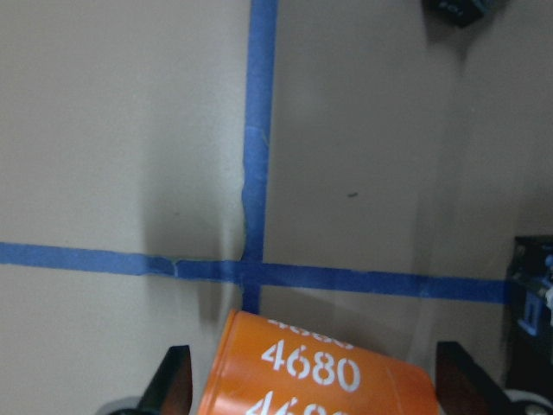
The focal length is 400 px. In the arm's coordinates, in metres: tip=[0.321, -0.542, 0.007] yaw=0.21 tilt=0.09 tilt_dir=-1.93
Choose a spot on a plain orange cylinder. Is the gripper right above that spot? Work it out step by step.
Plain orange cylinder: at (275, 367)
Spot straight below the gripper: (309, 337)
Error right in the picture: about -0.011 m
Error up in the picture: about 0.015 m, after correcting for the viewing angle (in raw pixels, the point is below the landing spot)
Picture right, in the arm's axes = (cos(yaw), sin(yaw)) = (cos(0.21), sin(0.21)) = (0.978, 0.208)
Picture up, in the arm's axes = (-sin(yaw), cos(yaw)) = (-0.208, 0.978)
Move = error right * picture right + error up * picture up = -0.011 * (0.978, 0.208) + 0.015 * (-0.208, 0.978) = (-0.014, 0.012) m
Goal = tip + move = (0.321, -0.542) + (-0.014, 0.012) = (0.307, -0.530) m
Distance to move = sqrt((-0.014)^2 + 0.012^2) = 0.018 m
Lined up (within 0.02 m)? 0.018 < 0.02, so yes
